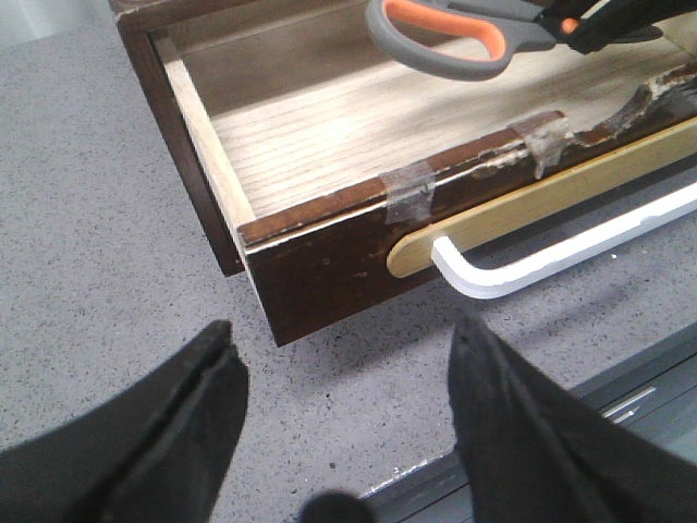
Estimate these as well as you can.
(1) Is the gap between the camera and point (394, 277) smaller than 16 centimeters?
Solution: Nope.
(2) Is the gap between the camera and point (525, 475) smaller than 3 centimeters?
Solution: Nope.
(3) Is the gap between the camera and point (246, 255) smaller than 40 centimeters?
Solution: Yep.
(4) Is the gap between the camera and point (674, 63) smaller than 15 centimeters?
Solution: Nope.
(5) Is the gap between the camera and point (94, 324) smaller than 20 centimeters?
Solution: Nope.
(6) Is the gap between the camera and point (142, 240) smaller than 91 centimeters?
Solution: Yep.
